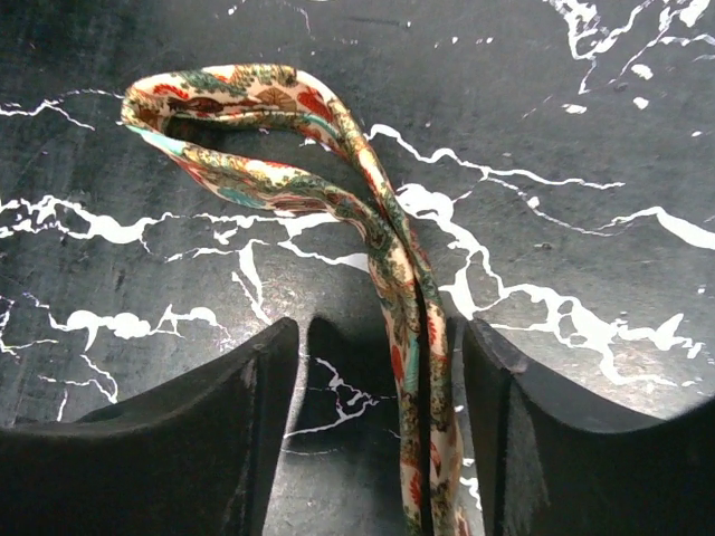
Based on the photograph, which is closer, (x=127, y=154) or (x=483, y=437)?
(x=483, y=437)

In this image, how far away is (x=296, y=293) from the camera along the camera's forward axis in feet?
0.556

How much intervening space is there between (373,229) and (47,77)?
13.5 cm

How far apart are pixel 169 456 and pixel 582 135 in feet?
0.524

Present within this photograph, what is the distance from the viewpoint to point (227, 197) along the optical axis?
0.169 meters

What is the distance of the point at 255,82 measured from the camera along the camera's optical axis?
0.152 metres

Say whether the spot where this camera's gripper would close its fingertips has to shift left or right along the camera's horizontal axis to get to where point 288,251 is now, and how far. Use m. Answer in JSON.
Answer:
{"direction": "left", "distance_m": 0.030}

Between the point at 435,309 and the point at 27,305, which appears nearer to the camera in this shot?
the point at 435,309

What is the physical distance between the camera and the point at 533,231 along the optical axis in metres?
0.163

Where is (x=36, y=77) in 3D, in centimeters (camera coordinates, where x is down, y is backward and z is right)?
(-6.9, -18.5, -11.5)

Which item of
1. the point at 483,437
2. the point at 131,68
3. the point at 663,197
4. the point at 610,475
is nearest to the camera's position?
the point at 610,475

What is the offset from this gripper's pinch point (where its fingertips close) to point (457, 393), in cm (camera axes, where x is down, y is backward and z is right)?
(2.4, -1.2, 2.8)

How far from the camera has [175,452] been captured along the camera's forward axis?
0.235ft

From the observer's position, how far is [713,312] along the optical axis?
15.5 centimetres

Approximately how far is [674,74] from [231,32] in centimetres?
16.0

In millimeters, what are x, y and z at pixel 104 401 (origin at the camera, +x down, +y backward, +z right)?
(46, -173, -86)

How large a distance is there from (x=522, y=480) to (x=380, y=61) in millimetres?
147

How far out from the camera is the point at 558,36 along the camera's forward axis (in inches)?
6.62

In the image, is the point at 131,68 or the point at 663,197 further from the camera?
the point at 131,68

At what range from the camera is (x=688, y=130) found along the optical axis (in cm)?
16.1

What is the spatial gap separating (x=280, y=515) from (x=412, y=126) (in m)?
0.140

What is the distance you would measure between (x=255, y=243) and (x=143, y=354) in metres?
0.054

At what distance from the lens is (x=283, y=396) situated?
13.3 centimetres

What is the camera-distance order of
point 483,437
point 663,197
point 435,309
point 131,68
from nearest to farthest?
point 483,437, point 435,309, point 663,197, point 131,68

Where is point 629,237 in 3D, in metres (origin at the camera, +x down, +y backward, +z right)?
(-0.011, -0.160, 0.095)

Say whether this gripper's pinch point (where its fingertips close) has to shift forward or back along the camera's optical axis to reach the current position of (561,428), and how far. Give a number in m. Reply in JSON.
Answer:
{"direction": "back", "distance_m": 0.089}

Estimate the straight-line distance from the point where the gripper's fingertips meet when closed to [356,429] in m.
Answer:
0.039
